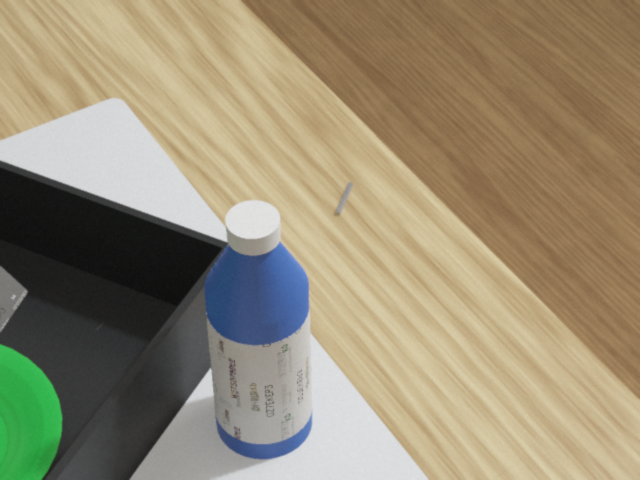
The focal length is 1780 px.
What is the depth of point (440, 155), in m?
2.45
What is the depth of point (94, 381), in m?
1.12
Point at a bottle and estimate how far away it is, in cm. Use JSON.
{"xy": [259, 337], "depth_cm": 99.9}
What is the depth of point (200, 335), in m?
1.10
